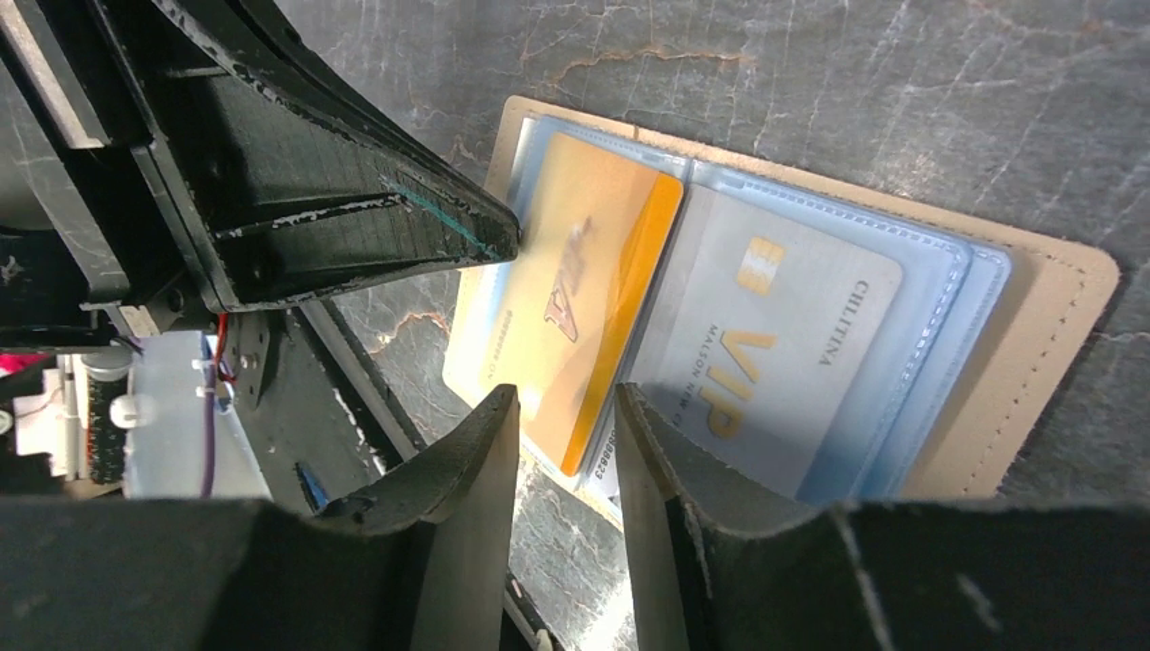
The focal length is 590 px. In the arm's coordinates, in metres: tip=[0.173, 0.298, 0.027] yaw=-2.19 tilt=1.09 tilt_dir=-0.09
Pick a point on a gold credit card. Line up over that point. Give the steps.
Gold credit card: at (605, 202)
Where the gripper would land: (606, 389)
Offset right in the picture ≈ 0.001 m
Offset up in the picture ≈ 0.051 m
Picture right, in the arm's axes = (cos(yaw), sin(yaw)) = (cos(-2.19), sin(-2.19)) = (-0.580, -0.814)
Picture up, in the arm's axes = (-sin(yaw), cos(yaw)) = (0.814, -0.580)
Move = offset right * picture right + offset up * picture up = 0.001 * (-0.580, -0.814) + 0.051 * (0.814, -0.580) = (0.041, -0.030) m
New position = tip + move = (0.173, 0.298) + (0.041, -0.030) = (0.214, 0.268) m
Length of the move = sqrt(0.041^2 + (-0.030)^2) = 0.051 m
Lined up to begin with (within 0.02 m)? 0.051 >= 0.02, so no
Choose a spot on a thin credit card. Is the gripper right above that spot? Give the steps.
Thin credit card: at (776, 294)
Where the gripper would land: (606, 389)
Offset right in the picture ≈ 0.050 m
Offset up in the picture ≈ 0.025 m
Picture right, in the arm's axes = (cos(yaw), sin(yaw)) = (cos(-2.19), sin(-2.19)) = (-0.580, -0.814)
Picture up, in the arm's axes = (-sin(yaw), cos(yaw)) = (0.814, -0.580)
Move = offset right * picture right + offset up * picture up = 0.050 * (-0.580, -0.814) + 0.025 * (0.814, -0.580) = (-0.009, -0.055) m
New position = tip + move = (0.173, 0.298) + (-0.009, -0.055) = (0.164, 0.243) m
Length of the move = sqrt((-0.009)^2 + (-0.055)^2) = 0.056 m
Lined up (within 0.02 m)? 0.056 >= 0.02, so no
